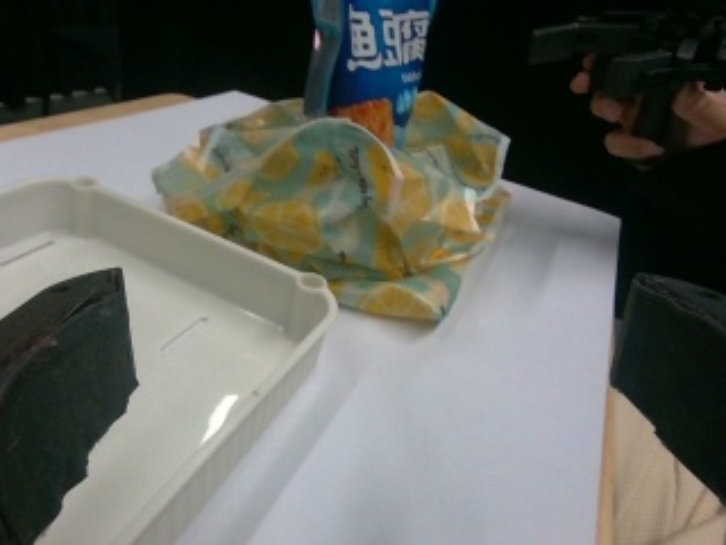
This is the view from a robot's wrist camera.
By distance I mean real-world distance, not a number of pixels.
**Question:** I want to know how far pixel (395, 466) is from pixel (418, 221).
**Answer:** 13.2 cm

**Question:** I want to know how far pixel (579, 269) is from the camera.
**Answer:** 41.7 cm

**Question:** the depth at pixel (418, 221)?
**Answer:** 28.1 cm

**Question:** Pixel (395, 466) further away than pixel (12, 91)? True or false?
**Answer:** False

